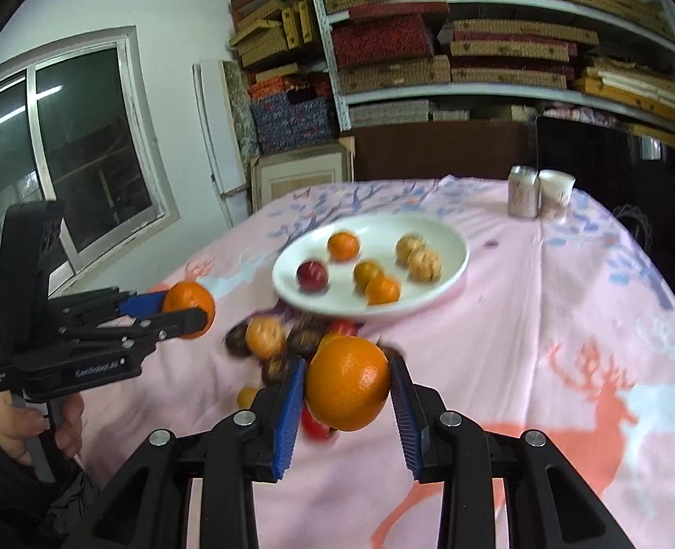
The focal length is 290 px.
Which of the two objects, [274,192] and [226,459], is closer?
[226,459]

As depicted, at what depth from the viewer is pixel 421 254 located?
1.079 feet

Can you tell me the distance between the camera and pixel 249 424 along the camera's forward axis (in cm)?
7.0

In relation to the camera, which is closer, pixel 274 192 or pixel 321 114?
pixel 321 114

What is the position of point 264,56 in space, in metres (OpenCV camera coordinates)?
(-0.438, -1.271, 1.298)

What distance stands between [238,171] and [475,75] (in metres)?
1.373

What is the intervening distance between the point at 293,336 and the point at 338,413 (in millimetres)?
183

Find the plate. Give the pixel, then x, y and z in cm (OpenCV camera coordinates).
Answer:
(458,257), at (14.6, -2.2, 32.9)

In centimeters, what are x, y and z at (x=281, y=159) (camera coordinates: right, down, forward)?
(-31.2, -64.0, 151.1)

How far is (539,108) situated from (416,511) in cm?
149.8

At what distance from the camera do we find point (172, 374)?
11.18 inches

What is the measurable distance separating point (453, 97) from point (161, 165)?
146.5 cm

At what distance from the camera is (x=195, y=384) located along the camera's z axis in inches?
10.55

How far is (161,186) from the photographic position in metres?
1.258

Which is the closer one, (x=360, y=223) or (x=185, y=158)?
(x=360, y=223)

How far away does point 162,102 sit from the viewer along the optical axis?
1.085m

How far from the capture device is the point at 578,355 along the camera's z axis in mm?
192

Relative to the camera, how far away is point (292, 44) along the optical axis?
1220 millimetres
